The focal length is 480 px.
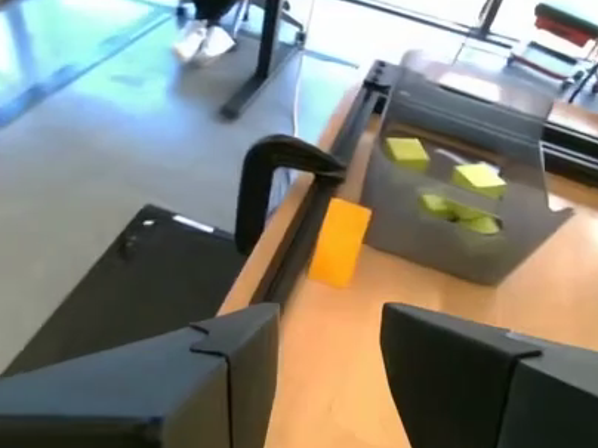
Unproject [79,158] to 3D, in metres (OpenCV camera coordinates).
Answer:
(-0.754, -0.222, 1.629)

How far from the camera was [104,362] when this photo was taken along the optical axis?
0.189ft

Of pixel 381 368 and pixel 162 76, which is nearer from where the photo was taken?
pixel 381 368

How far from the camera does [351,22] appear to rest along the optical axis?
104.58 inches

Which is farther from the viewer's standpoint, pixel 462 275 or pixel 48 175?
pixel 48 175

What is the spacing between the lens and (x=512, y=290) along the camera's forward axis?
373 millimetres

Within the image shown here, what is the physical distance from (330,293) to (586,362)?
0.277 m

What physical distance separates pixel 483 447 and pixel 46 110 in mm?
2040

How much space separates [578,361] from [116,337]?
67.9cm

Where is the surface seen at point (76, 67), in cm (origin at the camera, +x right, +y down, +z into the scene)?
(-95.7, -67.2, 205.0)

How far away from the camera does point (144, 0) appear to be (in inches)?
104.54

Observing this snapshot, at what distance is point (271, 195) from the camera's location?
1.422 feet

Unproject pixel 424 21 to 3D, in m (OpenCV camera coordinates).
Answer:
(0.674, -1.096, 2.645)

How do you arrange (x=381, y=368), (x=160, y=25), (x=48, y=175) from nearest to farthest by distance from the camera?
(x=381, y=368) < (x=48, y=175) < (x=160, y=25)

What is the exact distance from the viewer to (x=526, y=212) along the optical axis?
0.333 meters

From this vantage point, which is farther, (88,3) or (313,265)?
(88,3)

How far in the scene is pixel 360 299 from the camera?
33.9cm

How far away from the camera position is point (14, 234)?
4.403 ft

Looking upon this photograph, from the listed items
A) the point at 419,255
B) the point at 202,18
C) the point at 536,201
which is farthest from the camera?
the point at 202,18

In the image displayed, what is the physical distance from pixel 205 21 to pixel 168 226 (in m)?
1.781

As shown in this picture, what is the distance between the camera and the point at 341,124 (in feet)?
1.528

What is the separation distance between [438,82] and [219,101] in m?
1.690

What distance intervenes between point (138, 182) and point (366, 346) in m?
1.429
